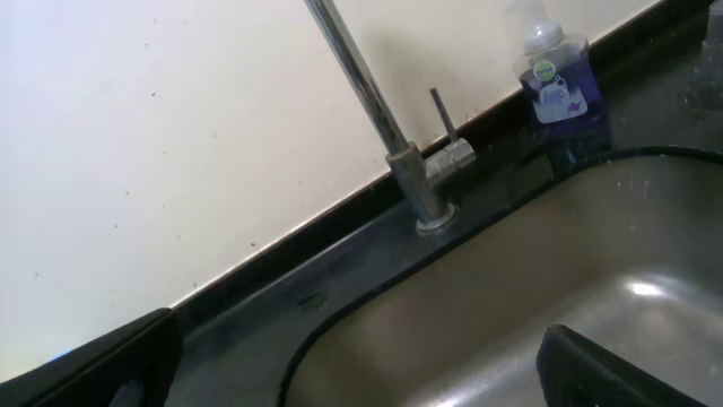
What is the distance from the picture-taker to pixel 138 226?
481 millimetres

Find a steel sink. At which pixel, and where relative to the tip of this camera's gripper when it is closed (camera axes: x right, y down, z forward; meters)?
(508,305), offset (0.171, 0.083, 0.324)

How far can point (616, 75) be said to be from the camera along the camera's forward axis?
19.26 inches

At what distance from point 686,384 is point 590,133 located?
0.26 metres

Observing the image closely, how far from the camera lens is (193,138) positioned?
45.9cm

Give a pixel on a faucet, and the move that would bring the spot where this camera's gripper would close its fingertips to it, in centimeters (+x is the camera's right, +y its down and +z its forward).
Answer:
(390, 126), offset (3.2, -11.5, 28.8)

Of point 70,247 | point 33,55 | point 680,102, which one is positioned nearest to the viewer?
point 680,102

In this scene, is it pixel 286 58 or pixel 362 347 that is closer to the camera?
pixel 362 347

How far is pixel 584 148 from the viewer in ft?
1.30

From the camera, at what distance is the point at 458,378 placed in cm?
43.5

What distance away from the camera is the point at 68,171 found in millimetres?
444

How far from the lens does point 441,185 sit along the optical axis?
16.24 inches

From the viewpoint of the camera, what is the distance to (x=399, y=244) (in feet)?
1.43

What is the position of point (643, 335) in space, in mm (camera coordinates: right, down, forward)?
(293, 132, 379)

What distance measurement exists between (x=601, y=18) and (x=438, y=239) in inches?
15.52

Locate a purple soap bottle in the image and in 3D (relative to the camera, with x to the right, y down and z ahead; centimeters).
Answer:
(559, 84), at (22.8, -14.0, 42.0)

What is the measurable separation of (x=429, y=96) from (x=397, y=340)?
311 millimetres

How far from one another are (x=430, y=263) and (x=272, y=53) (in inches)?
12.13

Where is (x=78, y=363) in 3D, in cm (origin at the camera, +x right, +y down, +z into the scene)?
(-5.3, 3.0, 7.0)
